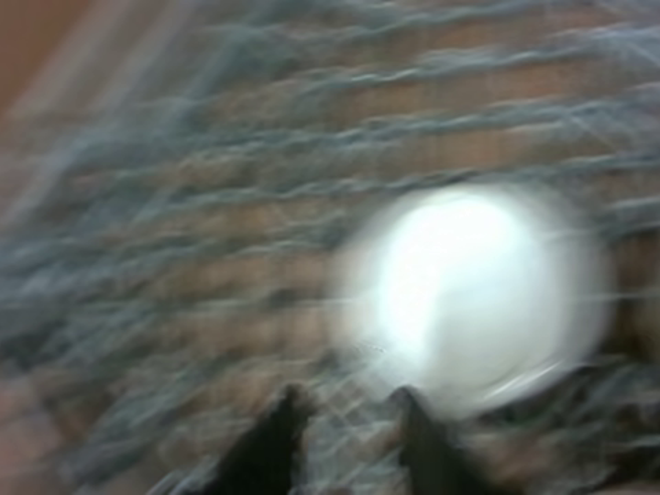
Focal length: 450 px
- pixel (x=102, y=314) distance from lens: 0.342 m
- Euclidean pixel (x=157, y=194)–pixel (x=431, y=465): 0.329 m
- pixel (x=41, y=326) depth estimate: 0.338 m
